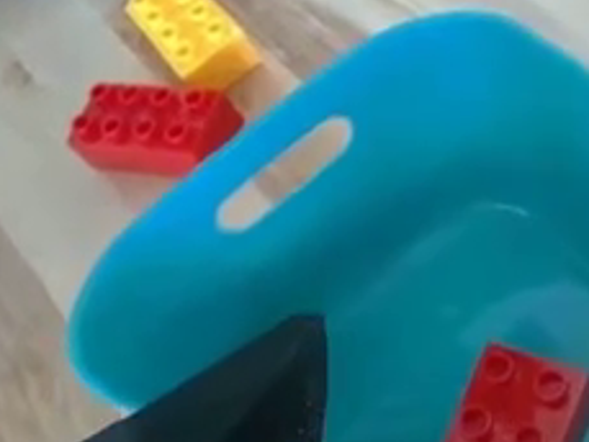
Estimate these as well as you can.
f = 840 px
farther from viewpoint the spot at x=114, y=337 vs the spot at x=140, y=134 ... the spot at x=140, y=134
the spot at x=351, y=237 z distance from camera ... 0.27 m
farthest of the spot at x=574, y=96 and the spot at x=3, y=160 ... the spot at x=3, y=160
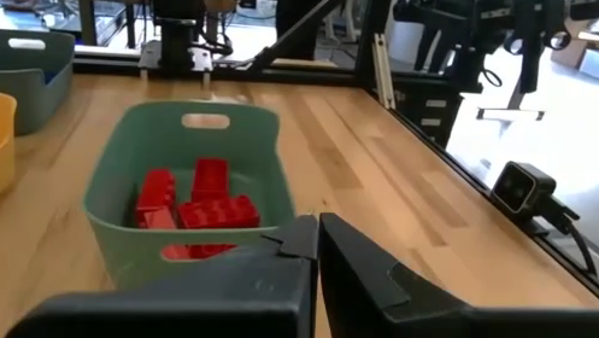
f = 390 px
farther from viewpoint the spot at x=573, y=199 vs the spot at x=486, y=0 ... the spot at x=573, y=199
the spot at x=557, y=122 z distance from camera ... 3.73 m
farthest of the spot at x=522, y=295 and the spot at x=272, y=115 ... the spot at x=272, y=115
